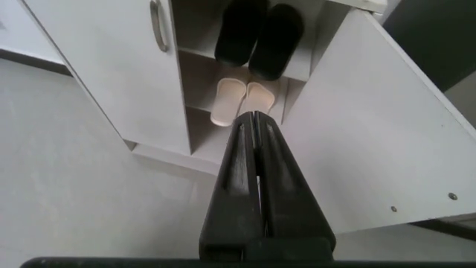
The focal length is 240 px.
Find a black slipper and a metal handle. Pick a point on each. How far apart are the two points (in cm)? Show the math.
Black slipper: pixel (280, 36), depth: about 52.0 cm
Metal handle: pixel (154, 22), depth: about 34.4 cm
Difference in the image plane: about 21.7 cm
Depth difference = 52.0 - 34.4 = 17.6 cm
Total distance = sqrt(difference in the image plane^2 + depth difference^2) = sqrt(21.7^2 + 17.6^2) = 27.9 cm
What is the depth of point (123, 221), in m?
0.950
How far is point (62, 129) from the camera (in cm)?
109.2
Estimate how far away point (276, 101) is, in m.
0.753
